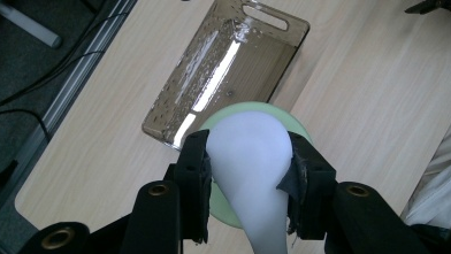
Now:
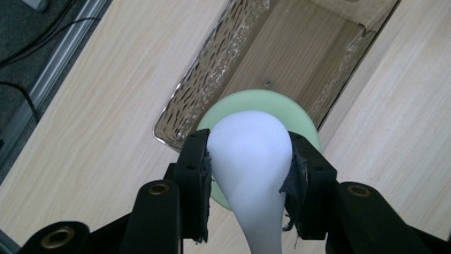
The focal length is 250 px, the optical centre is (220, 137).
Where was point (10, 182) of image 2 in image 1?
[33, 178]
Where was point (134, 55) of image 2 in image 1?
[130, 76]
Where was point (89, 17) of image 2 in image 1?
[96, 51]
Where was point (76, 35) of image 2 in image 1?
[85, 66]
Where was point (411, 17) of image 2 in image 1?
[331, 40]
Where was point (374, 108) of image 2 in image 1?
[309, 107]
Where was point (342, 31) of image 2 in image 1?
[283, 52]
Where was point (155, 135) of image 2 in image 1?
[144, 129]
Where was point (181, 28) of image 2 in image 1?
[165, 54]
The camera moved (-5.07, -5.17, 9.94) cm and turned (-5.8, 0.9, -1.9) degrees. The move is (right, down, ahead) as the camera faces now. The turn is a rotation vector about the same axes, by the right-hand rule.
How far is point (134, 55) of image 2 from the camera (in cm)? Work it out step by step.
Match in image 1: (130, 76)
Lens distortion: small
With the camera's turn undone = (130, 76) rotated by (5.8, -0.9, 1.9) degrees = (125, 45)
Parallax in y = 45 - 55 = -10 px
Pixels from centre = 45 - 137 = -92 px
Depth = (focal length * move down - pixels from centre * move ahead) / parallax = (250 * (-5.17) - (-92) * 9.94) / (-10) = (-1292.5 - (-914.48)) / (-10) = -378.02 / (-10) = 37.8 cm
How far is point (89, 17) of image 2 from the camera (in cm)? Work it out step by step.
Match in image 1: (96, 51)
Lens distortion: small
With the camera's turn undone = (96, 51) rotated by (5.8, -0.9, 1.9) degrees = (89, 16)
Parallax in y = 16 - 17 = -1 px, too small to triangulate
Depth by eye ≈ 105.7 cm
